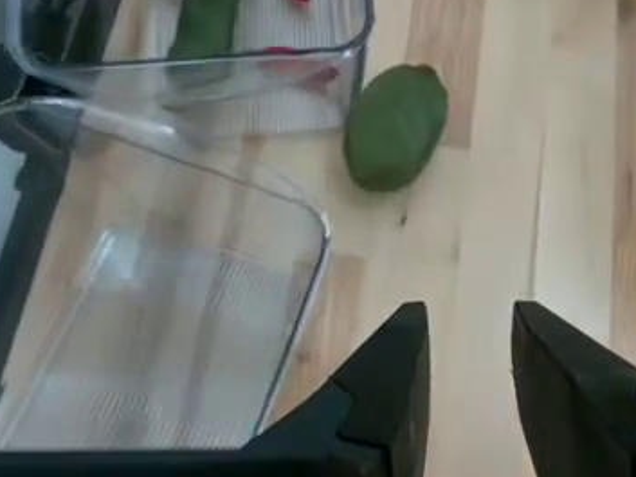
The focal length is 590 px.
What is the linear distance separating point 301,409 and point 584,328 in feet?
0.918

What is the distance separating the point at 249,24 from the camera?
15.07 inches

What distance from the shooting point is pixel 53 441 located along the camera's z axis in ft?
1.058

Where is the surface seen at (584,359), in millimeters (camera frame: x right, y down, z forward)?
(36, 16, 75)

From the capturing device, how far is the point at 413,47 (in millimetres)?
367

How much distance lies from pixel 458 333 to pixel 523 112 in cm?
14.3

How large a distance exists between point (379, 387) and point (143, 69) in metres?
0.229

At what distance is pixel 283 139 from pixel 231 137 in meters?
0.031

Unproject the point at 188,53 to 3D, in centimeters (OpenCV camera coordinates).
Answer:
(-7.0, -10.3, 33.8)

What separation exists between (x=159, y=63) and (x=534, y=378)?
22.4 centimetres

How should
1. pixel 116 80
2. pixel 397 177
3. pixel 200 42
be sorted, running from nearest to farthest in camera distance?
1. pixel 116 80
2. pixel 397 177
3. pixel 200 42

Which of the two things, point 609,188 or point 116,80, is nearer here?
point 116,80

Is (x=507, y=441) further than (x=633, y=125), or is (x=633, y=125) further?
(x=633, y=125)

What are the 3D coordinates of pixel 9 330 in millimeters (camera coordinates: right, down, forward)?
(-161, 49, 343)

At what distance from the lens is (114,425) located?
32.1 centimetres

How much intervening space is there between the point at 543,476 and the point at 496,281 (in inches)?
9.51

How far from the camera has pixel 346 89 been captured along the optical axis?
0.339m

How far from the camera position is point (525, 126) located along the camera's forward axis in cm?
34.1

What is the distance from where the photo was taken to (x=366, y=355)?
0.081m

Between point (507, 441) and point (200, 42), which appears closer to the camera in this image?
point (507, 441)

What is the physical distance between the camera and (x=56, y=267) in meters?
0.350

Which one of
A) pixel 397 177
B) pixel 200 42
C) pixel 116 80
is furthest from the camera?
pixel 200 42

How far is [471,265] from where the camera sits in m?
0.321
